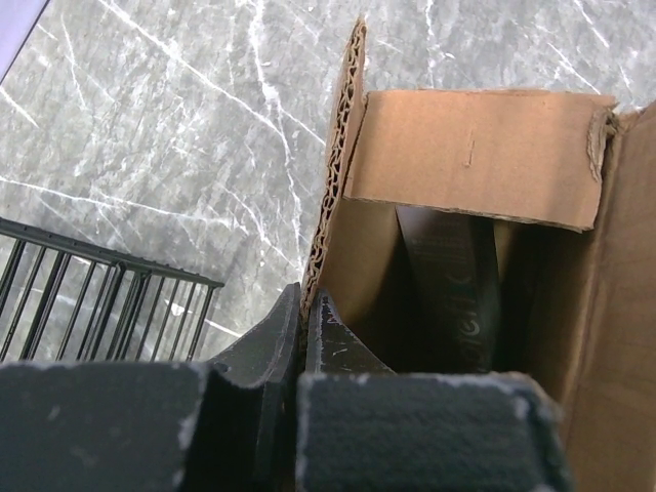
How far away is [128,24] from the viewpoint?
1.403 ft

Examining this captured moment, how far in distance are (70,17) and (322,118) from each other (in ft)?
0.99

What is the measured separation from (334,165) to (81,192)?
1.190 ft

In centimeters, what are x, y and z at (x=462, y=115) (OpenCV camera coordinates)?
(4.9, -4.8, 14.3)

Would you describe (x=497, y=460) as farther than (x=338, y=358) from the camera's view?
No

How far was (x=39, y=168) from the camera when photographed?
1.334 feet

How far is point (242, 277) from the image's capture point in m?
0.38

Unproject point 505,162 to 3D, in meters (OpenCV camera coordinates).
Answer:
(0.061, -0.029, 0.136)

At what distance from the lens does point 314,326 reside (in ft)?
0.34

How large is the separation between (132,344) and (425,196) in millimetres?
334

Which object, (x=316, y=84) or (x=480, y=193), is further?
(x=316, y=84)

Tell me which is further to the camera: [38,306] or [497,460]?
[38,306]

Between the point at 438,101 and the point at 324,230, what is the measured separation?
6.4cm

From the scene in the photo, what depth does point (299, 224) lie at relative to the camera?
1.257 feet

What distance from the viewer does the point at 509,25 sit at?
1.330 ft

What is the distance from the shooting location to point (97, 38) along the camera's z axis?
16.80 inches

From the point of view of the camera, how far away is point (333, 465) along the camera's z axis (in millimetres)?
29

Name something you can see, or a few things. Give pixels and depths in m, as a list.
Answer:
- box (472,154): 0.140 m
